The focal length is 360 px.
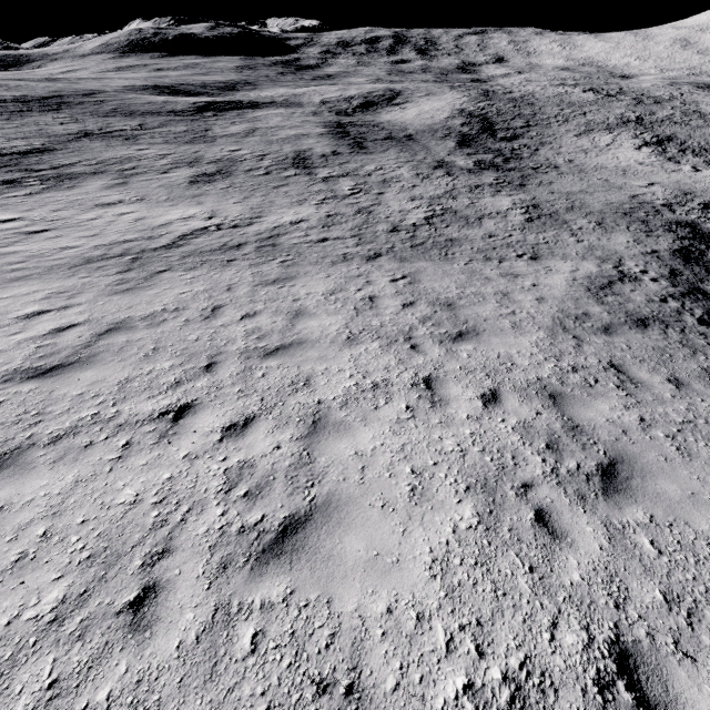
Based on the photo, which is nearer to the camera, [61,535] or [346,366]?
[61,535]

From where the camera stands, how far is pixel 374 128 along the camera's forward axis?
4128 centimetres

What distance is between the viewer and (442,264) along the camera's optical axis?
1301 centimetres

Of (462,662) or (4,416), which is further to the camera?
(4,416)

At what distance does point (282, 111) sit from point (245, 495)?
2256 inches

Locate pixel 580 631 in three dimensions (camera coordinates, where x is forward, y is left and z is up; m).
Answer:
(3.03, -1.93, -2.36)

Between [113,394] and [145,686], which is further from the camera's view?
[113,394]

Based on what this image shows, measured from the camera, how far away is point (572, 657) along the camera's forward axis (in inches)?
113

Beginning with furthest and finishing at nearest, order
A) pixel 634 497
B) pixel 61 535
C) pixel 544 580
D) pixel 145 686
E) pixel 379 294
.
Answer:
pixel 379 294
pixel 634 497
pixel 61 535
pixel 544 580
pixel 145 686

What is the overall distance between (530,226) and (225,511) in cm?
1964

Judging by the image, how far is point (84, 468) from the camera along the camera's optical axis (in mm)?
4543

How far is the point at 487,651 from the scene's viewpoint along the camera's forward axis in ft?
9.49

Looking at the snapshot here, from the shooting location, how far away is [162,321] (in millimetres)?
8398

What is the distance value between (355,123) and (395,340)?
4522 centimetres

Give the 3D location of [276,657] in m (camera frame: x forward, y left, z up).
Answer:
(2.86, 0.63, -2.43)

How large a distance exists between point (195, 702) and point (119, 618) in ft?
3.37

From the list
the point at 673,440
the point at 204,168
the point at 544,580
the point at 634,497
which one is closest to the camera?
the point at 544,580

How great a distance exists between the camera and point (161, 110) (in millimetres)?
44844

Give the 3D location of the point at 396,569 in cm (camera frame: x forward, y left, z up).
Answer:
(346, -41, -209)

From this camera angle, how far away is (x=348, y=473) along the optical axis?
4.51 m

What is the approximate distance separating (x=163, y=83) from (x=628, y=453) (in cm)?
10501

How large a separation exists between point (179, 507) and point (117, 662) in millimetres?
1428

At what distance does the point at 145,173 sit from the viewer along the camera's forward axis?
24.8 metres
